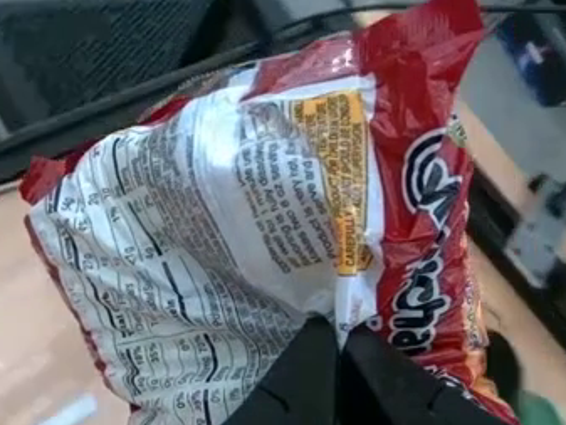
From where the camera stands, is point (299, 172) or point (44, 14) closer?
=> Pretty sure it's point (299, 172).
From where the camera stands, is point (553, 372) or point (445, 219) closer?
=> Pretty sure it's point (445, 219).
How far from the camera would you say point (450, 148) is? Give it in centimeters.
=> Close to 9.6 cm.
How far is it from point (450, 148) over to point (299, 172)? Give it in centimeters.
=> ~2.7 cm
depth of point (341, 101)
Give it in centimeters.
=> It's 9.8 cm away.
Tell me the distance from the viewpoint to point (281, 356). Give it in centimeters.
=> Approximately 8.5 cm.
